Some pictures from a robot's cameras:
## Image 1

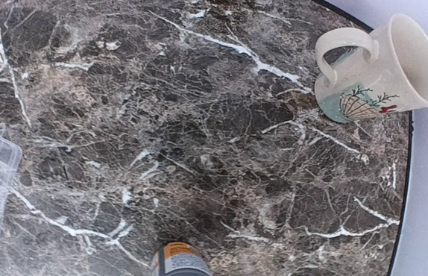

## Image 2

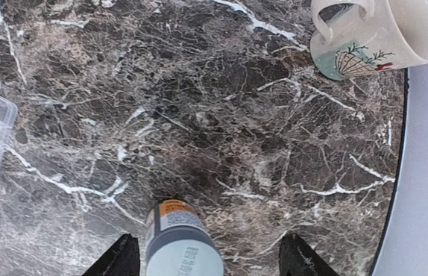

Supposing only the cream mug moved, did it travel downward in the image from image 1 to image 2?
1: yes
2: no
2
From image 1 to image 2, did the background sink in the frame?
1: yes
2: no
2
